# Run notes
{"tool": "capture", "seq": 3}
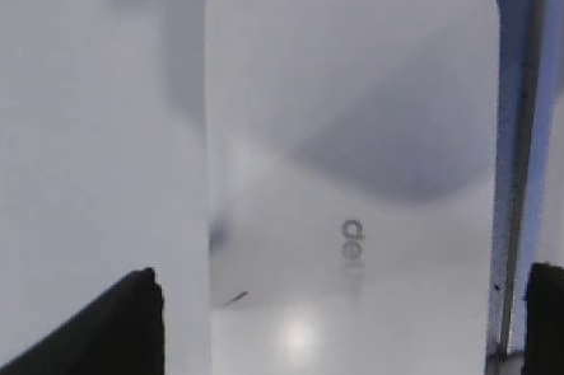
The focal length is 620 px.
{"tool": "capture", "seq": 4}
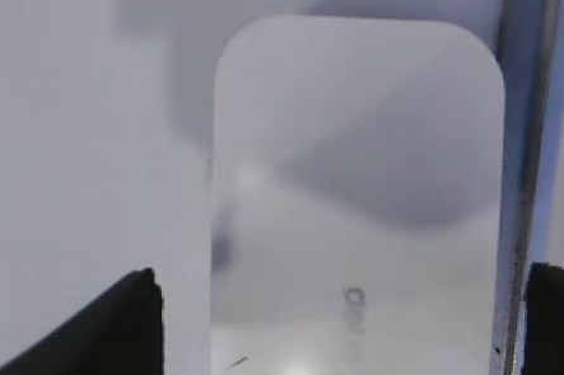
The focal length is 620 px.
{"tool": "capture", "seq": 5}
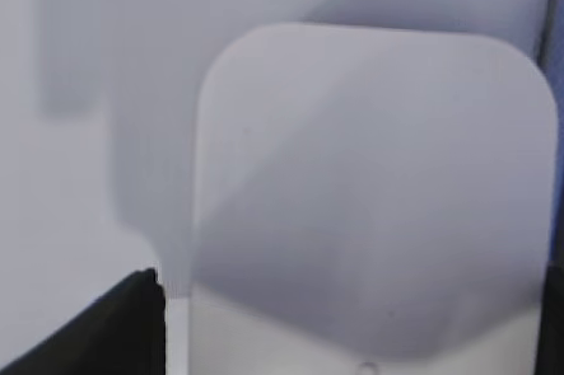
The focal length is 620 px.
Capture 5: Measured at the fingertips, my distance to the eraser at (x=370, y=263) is 1.5 cm.
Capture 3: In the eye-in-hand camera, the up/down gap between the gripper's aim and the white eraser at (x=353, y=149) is 2.3 cm up.
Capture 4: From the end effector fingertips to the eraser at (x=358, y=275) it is 1.6 cm.
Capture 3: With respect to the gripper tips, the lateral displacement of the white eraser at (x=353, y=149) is 0.3 cm to the right.
